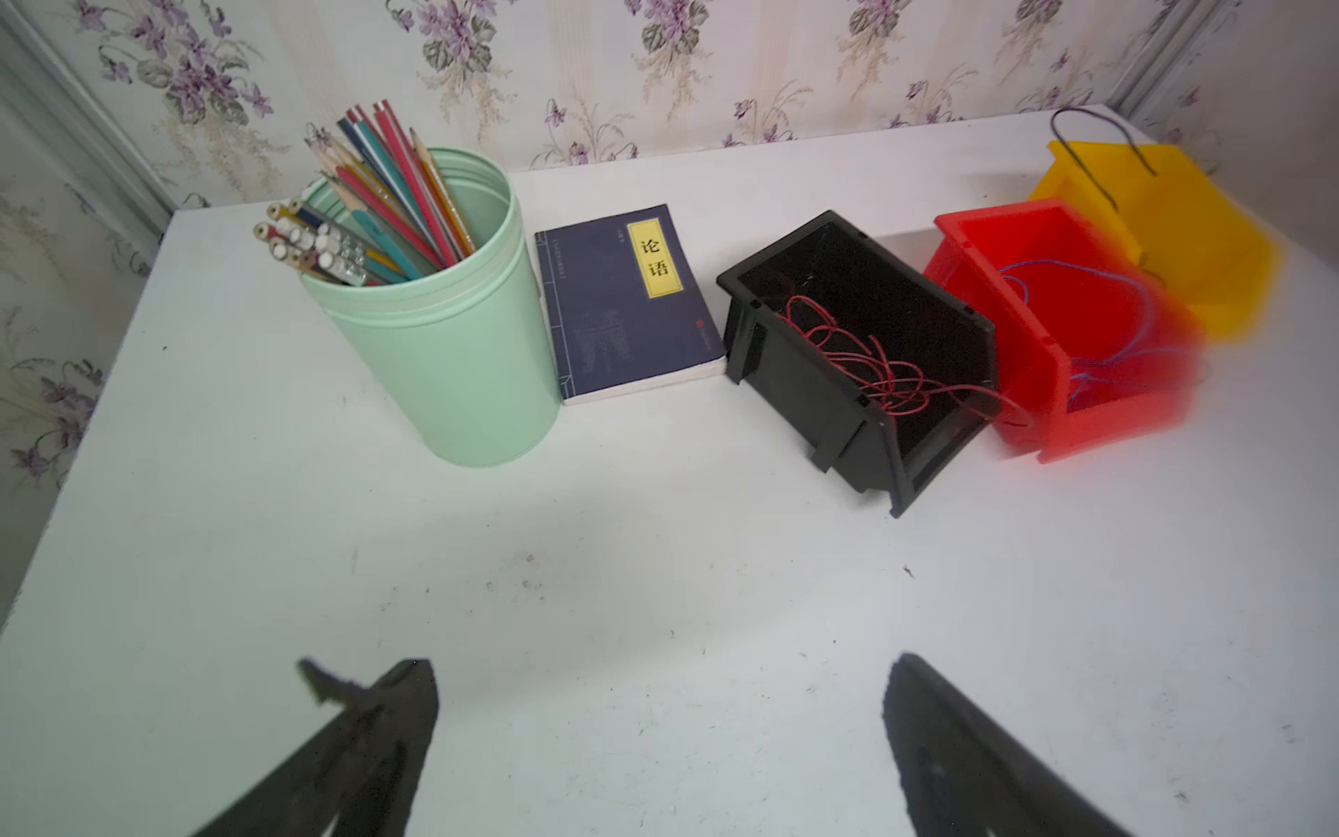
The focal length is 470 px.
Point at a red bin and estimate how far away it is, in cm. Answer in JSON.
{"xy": [1099, 347], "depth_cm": 36.2}
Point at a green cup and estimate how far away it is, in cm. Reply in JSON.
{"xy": [448, 335], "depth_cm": 22.6}
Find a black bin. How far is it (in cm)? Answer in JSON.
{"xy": [825, 263], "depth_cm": 37.2}
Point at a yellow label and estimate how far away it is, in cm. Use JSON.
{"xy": [644, 234], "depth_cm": 44.0}
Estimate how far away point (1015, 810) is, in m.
0.06
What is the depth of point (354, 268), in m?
0.19
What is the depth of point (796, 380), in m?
0.31
